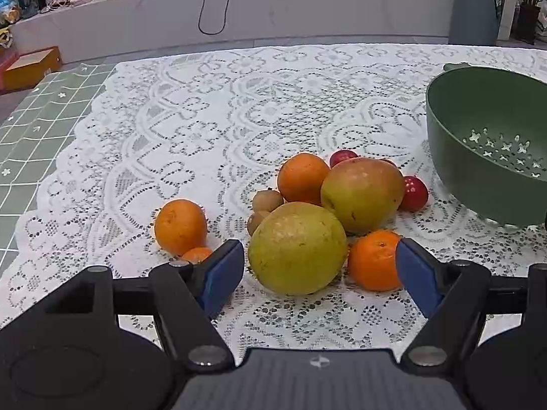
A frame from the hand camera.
the yellow-green fruit located at [298, 247] width (real) ... 63 mm
the red fruit located at [416, 194] vs the yellow-green fruit located at [298, 247] farther ... The red fruit
